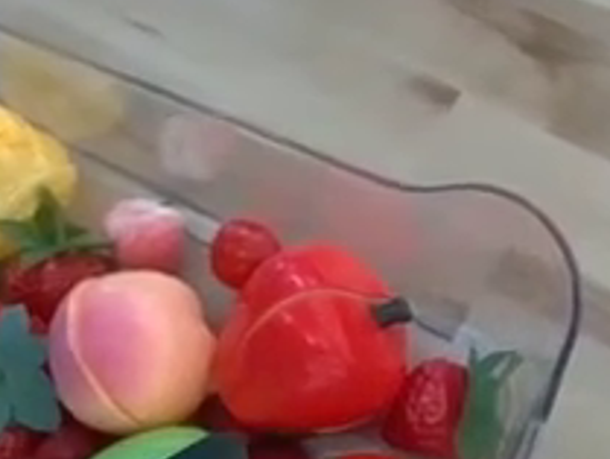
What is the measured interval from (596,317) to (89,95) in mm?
214

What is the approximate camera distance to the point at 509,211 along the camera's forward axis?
343mm

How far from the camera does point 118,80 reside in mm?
393

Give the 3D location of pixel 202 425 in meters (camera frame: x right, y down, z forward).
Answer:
(-0.032, 0.064, 0.313)

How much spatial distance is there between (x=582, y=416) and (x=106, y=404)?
15.5 centimetres

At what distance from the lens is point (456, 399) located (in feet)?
0.963

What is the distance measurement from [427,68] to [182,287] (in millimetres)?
129

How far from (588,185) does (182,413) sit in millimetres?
163

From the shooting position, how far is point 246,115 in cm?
37.7

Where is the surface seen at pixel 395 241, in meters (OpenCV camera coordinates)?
(0.034, 0.005, 0.347)

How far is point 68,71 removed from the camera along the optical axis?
39.9 cm

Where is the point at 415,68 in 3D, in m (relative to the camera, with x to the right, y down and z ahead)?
(0.044, -0.061, 0.371)

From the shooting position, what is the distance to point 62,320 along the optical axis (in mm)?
310

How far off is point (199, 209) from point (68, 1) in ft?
0.363

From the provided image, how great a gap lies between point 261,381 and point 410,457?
61mm

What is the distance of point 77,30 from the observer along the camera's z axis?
15.97 inches

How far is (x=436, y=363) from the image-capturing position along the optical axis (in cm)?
30.0

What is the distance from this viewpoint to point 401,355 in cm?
29.4
